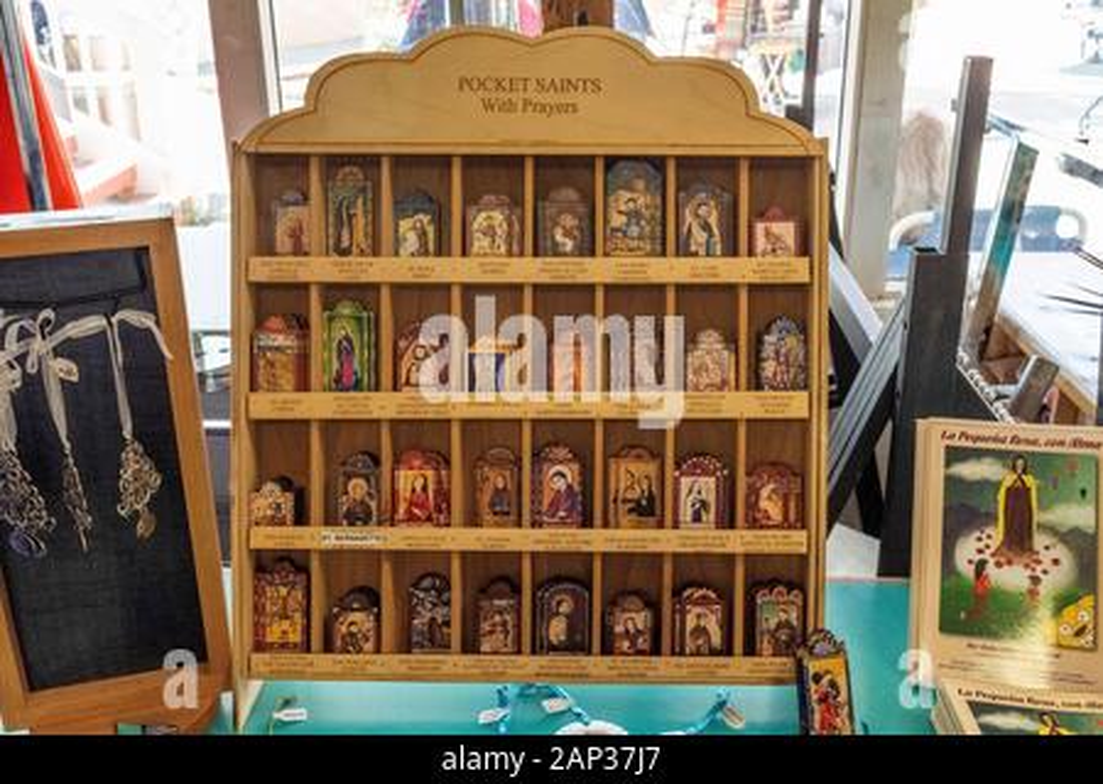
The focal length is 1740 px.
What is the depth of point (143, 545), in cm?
179.9
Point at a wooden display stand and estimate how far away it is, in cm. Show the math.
Position in the image: (528, 153)
Edges: (503, 677), (547, 35)
Size in pixels = sqrt((547 - 503)^2 + (677 - 35)^2) = 644 px
True size: about 64.0 cm
Depth = focal length * true size / size in pixels = 1740 * 64.0 / 644 = 172.9 cm
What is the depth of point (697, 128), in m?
1.696
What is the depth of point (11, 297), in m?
1.708
